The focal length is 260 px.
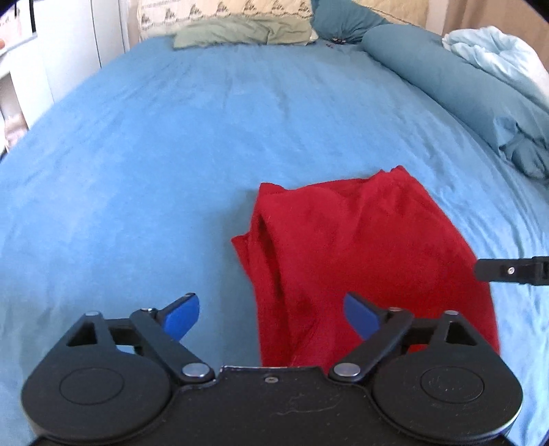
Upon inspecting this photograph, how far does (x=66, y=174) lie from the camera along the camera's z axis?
26.8cm

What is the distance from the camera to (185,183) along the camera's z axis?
0.260 m

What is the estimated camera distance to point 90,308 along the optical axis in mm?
164

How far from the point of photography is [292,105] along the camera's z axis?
1.352 ft

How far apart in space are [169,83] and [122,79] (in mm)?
223

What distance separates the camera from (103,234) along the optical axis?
210 millimetres

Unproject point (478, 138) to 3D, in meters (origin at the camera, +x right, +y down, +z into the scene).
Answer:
(0.484, -0.239, 0.419)

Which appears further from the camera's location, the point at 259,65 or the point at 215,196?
the point at 259,65

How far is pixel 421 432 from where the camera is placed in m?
0.035

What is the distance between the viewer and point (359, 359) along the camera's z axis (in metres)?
0.065

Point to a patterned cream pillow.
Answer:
(223,13)

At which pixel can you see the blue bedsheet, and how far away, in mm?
[171, 154], 296 mm

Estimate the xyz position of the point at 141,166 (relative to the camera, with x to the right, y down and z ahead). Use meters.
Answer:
(-0.166, -0.091, 0.279)

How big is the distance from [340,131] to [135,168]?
0.299 meters

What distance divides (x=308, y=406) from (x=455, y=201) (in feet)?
1.148

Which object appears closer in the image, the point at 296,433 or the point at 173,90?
the point at 296,433

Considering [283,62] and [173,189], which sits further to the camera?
[283,62]

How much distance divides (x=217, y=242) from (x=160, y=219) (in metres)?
0.065

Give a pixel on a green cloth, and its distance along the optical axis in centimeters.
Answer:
[240,34], 82.6 centimeters

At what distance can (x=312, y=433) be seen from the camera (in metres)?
0.040

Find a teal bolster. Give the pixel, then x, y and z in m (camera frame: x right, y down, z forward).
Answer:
[446, 92], at (0.459, -0.390, 0.476)
